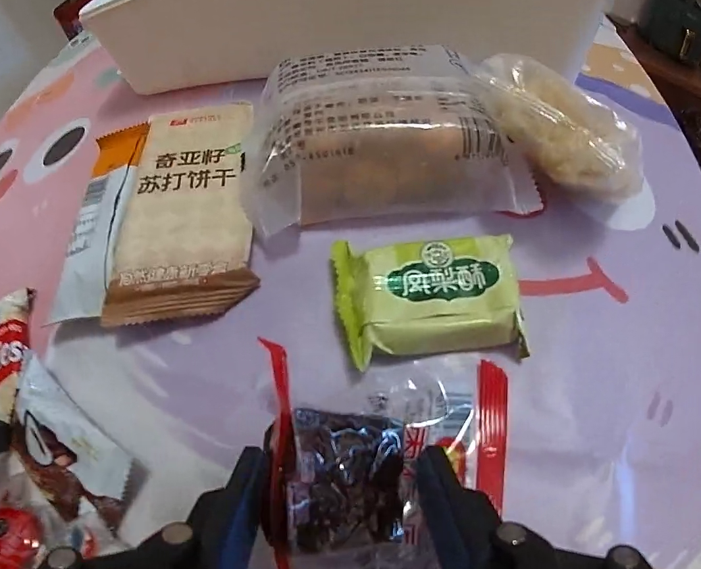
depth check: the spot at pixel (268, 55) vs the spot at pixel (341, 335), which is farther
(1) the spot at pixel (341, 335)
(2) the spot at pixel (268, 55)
2

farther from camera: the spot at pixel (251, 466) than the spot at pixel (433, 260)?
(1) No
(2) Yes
1

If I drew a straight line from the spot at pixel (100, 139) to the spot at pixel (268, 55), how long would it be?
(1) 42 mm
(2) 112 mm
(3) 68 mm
2

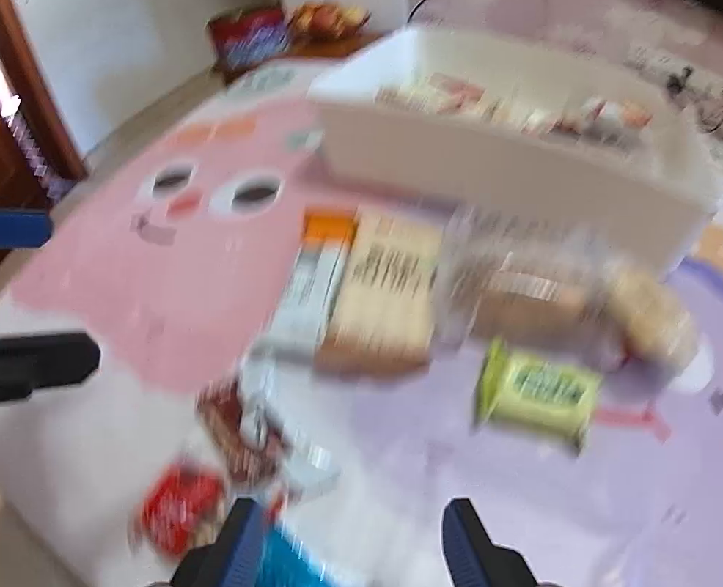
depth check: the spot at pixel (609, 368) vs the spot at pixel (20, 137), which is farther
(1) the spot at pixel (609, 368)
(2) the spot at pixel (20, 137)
2

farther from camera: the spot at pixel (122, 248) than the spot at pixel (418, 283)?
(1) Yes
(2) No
1

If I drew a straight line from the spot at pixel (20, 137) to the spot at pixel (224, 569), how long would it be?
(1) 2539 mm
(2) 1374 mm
1

